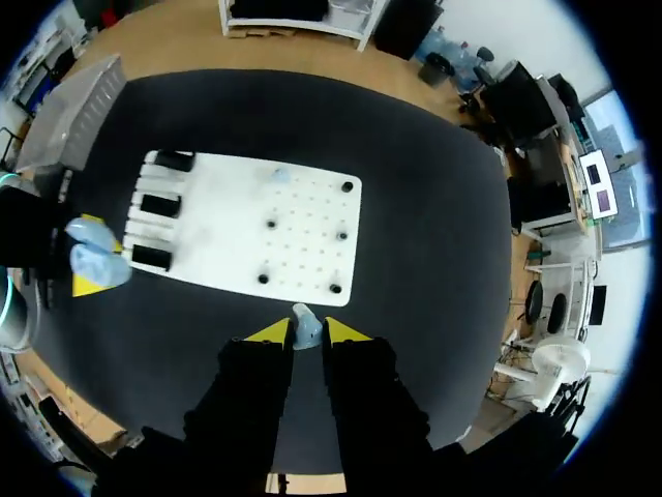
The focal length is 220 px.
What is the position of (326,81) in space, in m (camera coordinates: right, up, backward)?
(0.015, 0.260, -0.285)

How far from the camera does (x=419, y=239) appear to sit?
276 millimetres

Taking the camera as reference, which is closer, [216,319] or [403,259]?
[216,319]

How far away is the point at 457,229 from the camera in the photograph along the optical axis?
291 millimetres

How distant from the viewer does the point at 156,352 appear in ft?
0.662

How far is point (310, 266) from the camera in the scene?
0.244 m

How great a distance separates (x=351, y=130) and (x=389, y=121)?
0.243 feet

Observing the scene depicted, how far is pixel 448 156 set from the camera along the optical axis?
12.07 inches

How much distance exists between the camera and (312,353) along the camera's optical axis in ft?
0.779

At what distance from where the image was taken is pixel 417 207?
0.922ft

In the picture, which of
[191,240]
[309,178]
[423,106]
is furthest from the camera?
[423,106]

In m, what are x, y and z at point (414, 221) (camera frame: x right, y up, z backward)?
(0.133, 0.028, -0.278)

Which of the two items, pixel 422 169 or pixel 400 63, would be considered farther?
pixel 400 63

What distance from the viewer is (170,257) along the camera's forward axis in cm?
20.2

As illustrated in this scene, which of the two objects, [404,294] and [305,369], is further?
[404,294]

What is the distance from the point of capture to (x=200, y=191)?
230mm

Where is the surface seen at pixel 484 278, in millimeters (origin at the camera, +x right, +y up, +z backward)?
(288, -62, -293)

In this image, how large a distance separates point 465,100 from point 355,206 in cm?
205.9

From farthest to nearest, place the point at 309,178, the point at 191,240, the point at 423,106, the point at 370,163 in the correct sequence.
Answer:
the point at 423,106
the point at 370,163
the point at 309,178
the point at 191,240

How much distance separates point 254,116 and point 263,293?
0.232 m

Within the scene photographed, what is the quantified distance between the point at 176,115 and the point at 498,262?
23.47 inches

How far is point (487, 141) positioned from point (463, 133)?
5.045 ft
